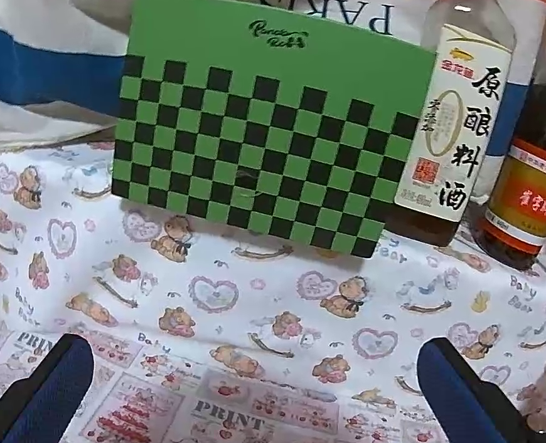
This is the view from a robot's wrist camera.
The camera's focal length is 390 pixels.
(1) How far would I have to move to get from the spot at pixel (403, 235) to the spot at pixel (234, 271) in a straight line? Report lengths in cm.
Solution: 13.3
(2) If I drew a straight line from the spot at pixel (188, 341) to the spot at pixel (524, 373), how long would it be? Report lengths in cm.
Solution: 31.8
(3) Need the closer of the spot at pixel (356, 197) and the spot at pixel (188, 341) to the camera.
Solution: spot at pixel (356, 197)
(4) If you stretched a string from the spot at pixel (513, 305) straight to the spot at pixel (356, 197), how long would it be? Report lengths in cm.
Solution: 17.5
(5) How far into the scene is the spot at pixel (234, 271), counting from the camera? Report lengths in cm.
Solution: 27.2
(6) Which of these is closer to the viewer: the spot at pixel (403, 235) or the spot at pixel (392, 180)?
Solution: spot at pixel (392, 180)
